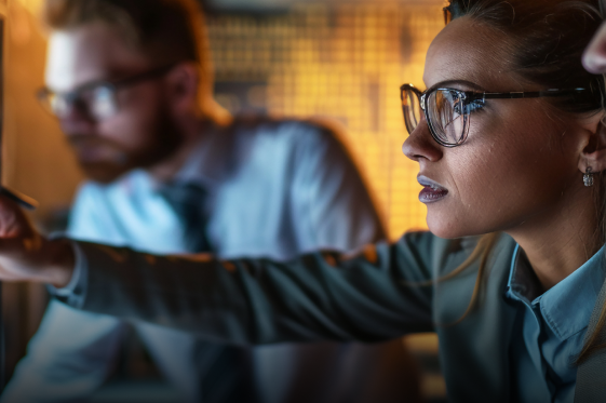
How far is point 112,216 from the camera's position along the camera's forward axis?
3.62 ft

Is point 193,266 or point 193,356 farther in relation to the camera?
point 193,356

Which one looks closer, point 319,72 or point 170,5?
point 170,5

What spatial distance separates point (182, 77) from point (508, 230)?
81 cm

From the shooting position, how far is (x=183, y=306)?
65cm

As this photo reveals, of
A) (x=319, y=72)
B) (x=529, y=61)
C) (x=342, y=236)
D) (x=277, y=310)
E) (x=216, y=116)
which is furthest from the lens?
(x=319, y=72)

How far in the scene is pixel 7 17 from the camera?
0.61m

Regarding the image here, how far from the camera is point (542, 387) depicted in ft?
1.85

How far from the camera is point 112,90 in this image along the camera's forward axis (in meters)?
0.97

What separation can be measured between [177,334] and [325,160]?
1.66ft

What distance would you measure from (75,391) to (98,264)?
19.7 inches

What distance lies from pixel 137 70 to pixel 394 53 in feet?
4.18

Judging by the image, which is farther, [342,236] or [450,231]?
[342,236]

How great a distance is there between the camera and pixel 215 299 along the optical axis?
0.67 meters

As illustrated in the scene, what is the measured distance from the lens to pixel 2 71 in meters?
0.61

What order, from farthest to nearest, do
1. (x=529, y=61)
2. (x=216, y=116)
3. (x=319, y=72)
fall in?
(x=319, y=72) → (x=216, y=116) → (x=529, y=61)

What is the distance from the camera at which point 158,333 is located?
114cm

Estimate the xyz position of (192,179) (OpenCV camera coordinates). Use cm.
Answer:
(-24, -5, 110)

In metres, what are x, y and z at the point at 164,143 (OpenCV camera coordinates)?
(-0.30, -0.13, 1.09)

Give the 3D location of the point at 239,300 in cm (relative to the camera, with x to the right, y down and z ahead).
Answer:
(-9, 13, 68)

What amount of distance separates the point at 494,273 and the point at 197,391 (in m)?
0.75

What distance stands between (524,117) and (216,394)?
0.88 metres

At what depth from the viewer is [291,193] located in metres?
1.09
